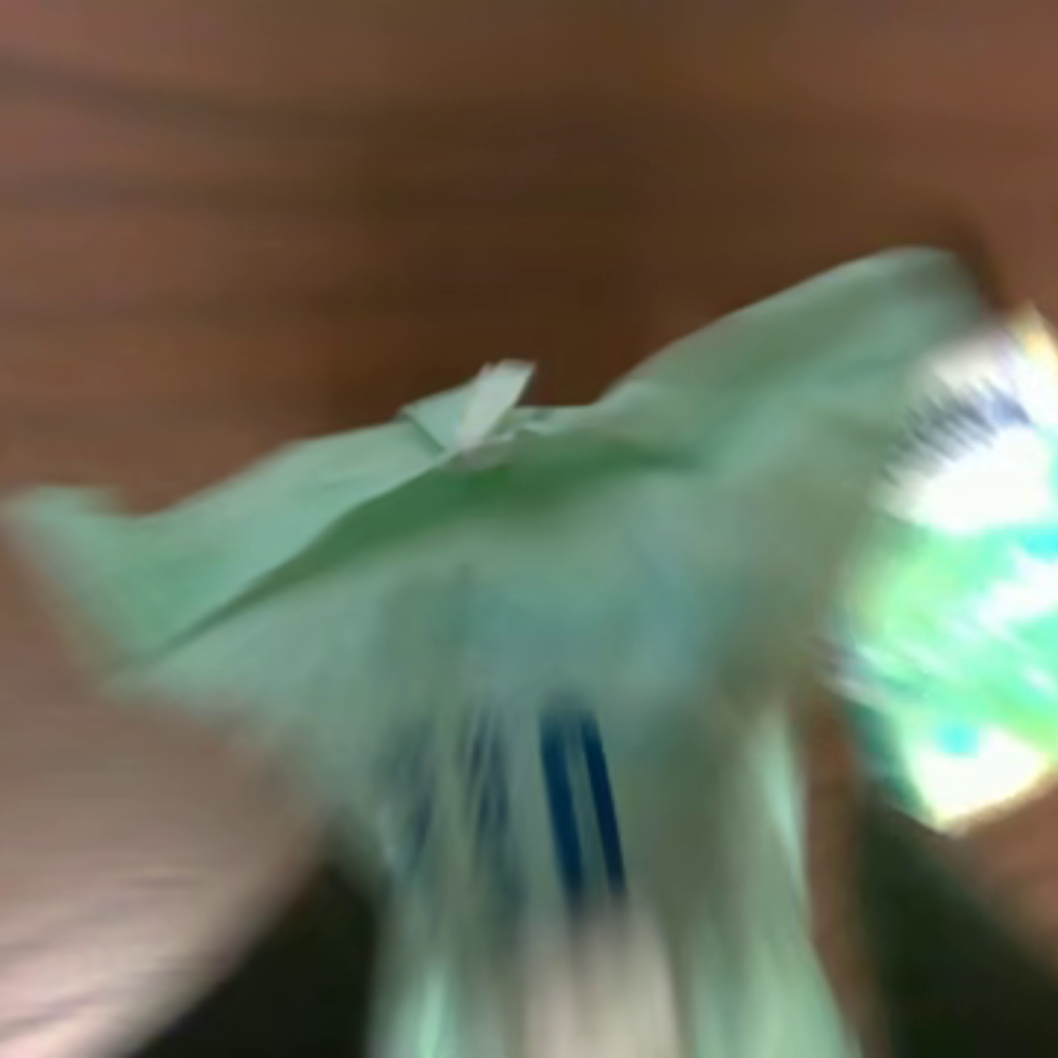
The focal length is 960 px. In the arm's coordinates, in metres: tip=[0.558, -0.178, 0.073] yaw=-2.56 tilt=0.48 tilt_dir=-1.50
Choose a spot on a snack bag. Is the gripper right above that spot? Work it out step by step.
Snack bag: pixel (489, 603)
Where the gripper would land: (491, 722)
Error right in the image ≈ -0.002 m
Error up in the image ≈ 0.022 m
Image right, in the arm's axes = (cos(yaw), sin(yaw)) = (cos(-2.56), sin(-2.56)) = (-0.836, -0.549)
Image up, in the arm's axes = (-sin(yaw), cos(yaw)) = (0.549, -0.836)
Move = error right × image right + error up × image up = -0.002 × (-0.836, -0.549) + 0.022 × (0.549, -0.836) = (0.014, -0.017) m
Goal = tip + move = (0.558, -0.178) + (0.014, -0.017) = (0.572, -0.195) m
Length of the move = √(0.014² + (-0.017)²) = 0.022 m
Lined up (within 0.02 m)? 0.022 ≥ 0.02, so no
